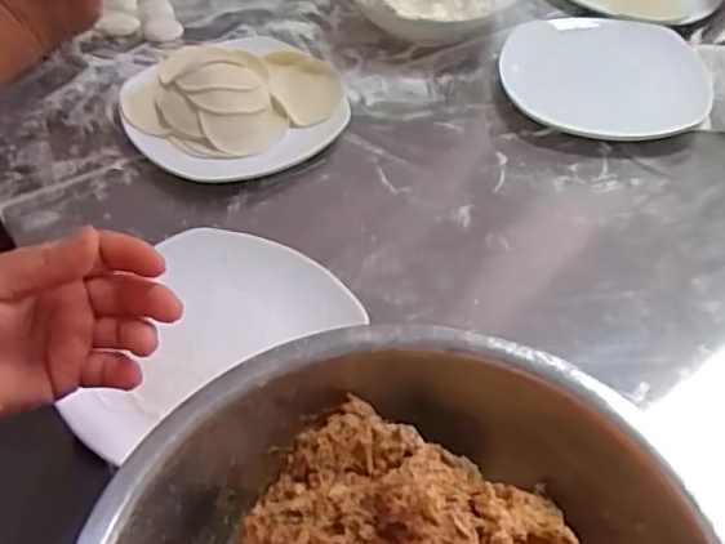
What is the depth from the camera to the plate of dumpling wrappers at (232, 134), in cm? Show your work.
Opposite edges: (123, 129), (344, 91)
True size across the line of sight ≈ 18.7 cm
Size in pixels = √((344 − 123)² + (129 − 91)²) = 224 px
Focal length ≈ 720 px
Depth = focal length × true size ÷ size in pixels = 720 × 18.7 ÷ 224 = 60.1 cm
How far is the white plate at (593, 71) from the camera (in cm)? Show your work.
Opposite edges: (498, 70), (714, 88)
True size across the line of sight ≈ 19.5 cm
Size in pixels = √((714 − 498)² + (88 − 70)²) = 217 px
Depth = focal length × true size ÷ size in pixels = 720 × 19.5 ÷ 217 = 64.7 cm
